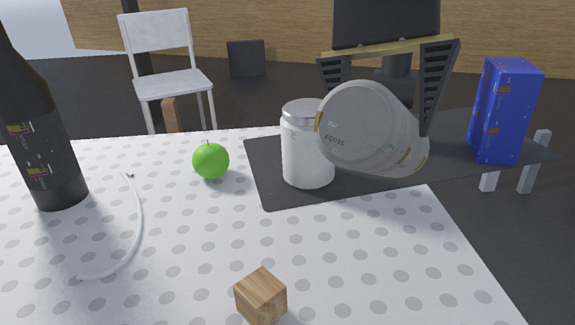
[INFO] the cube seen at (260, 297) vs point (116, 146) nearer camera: cube seen at (260, 297)
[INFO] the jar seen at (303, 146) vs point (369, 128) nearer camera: point (369, 128)
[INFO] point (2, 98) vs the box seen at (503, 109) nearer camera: point (2, 98)
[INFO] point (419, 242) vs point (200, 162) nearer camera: point (419, 242)
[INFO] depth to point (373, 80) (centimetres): 63.8
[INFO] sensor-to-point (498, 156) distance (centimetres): 62.2
